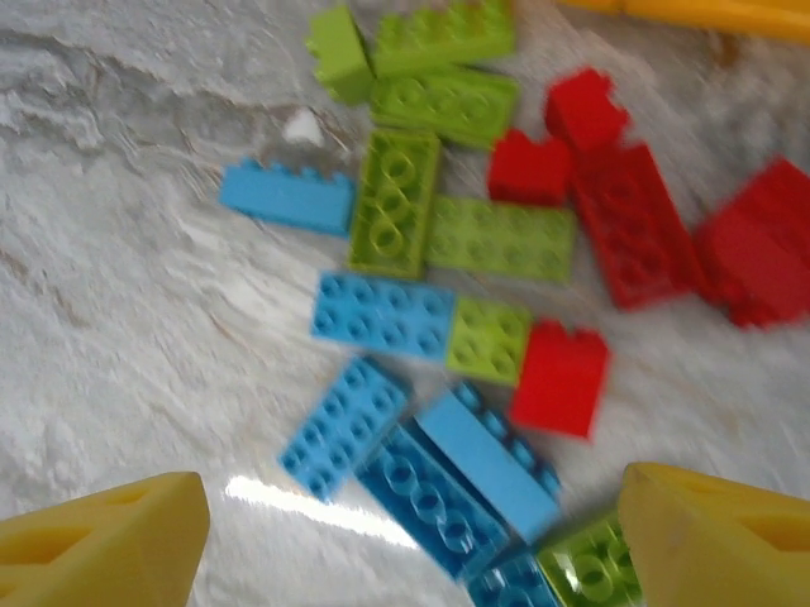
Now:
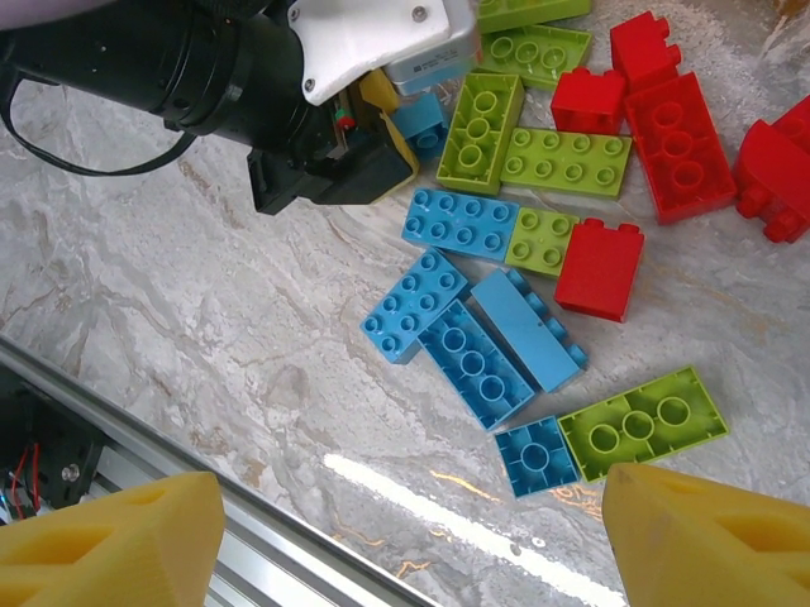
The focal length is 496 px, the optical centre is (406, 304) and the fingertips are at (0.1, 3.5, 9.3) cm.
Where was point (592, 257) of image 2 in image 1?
[557, 373]
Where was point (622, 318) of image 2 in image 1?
[588, 432]
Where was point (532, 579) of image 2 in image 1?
out of view
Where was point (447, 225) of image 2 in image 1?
[368, 321]
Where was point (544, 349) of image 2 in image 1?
[516, 489]
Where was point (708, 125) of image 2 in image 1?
[667, 205]
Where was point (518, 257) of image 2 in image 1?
[462, 362]
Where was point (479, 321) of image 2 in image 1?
[429, 453]
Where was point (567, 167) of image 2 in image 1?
[506, 249]
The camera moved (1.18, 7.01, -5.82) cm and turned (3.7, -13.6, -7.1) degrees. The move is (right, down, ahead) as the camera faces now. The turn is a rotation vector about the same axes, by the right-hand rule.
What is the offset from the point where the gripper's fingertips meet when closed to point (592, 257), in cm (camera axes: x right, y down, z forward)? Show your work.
Match in image 1: (557, 373)
Lens distortion: small
Without the rotation = (557, 373) rotated by (-3.7, 13.6, 7.1) degrees = (688, 444)
Parallax in y = 444 - 257 = 187 px
Pixels from centre = 444 - 304 = 140 px
Depth = (focal length · move down - pixels from centre · move ahead) / parallax = (496 · 7.01 - 140 · (-5.82)) / 187 = (3476.96 - (-814.8)) / 187 = 4291.76 / 187 = 23.0 cm
Right of the camera = (x - centre x) · depth / focal length = (592 - 406) · 23.0 / 496 = 8.6 cm
Down from the camera = (y - centre y) · depth / focal length = (257 - 304) · 23.0 / 496 = -2.2 cm
Offset = (right, down, depth) - fingertips = (8.6, -2.2, 23.0) - (0.1, 3.5, 9.3) = (8.5, -5.7, 13.7) cm
Between the fingers? no
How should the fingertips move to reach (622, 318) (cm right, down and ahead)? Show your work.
Match in image 1: (588, 432)
Lens distortion: small
Without the rotation = (588, 432) rotated by (-3.7, 13.6, 7.1) degrees = (720, 518)
Parallax in y = 518 - 318 = 200 px
Pixels from centre = 518 - 304 = 214 px
Depth = (focal length · move down - pixels from centre · move ahead) / parallax = (496 · 7.01 - 214 · (-5.82)) / 200 = (3476.96 - (-1245.48)) / 200 = 4722.44 / 200 = 23.6 cm
Right of the camera = (x - centre x) · depth / focal length = (622 - 406) · 23.6 / 496 = 10.3 cm
Down from the camera = (y - centre y) · depth / focal length = (318 - 304) · 23.6 / 496 = 0.7 cm
Offset = (right, down, depth) - fingertips = (10.3, 0.7, 23.6) - (0.1, 3.5, 9.3) = (10.2, -2.8, 14.3) cm
Between the fingers? no
